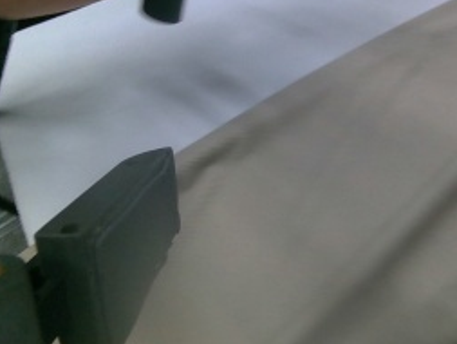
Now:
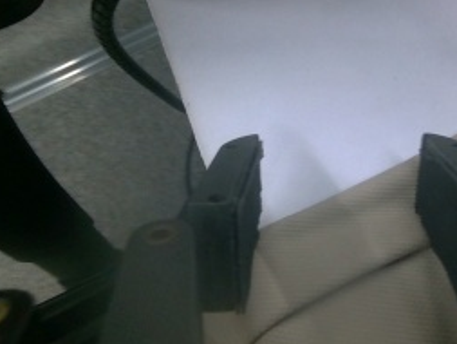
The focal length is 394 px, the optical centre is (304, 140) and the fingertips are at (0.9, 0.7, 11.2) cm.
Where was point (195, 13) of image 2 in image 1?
[44, 134]
